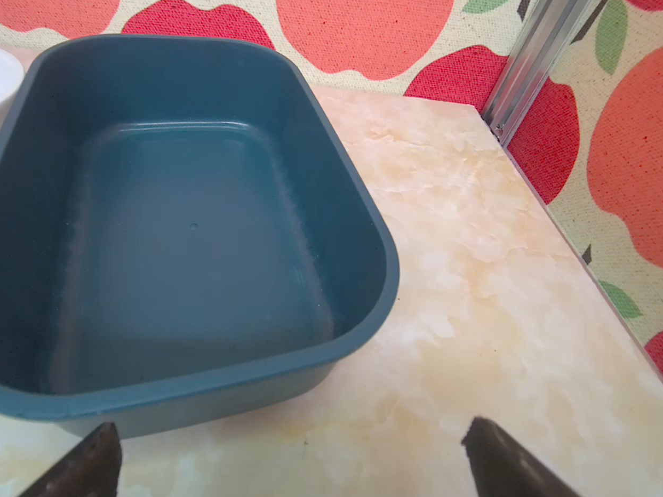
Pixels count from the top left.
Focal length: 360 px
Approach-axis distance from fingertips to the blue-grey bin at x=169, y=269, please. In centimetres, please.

It's 11.3 cm.

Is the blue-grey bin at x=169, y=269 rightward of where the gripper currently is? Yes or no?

no

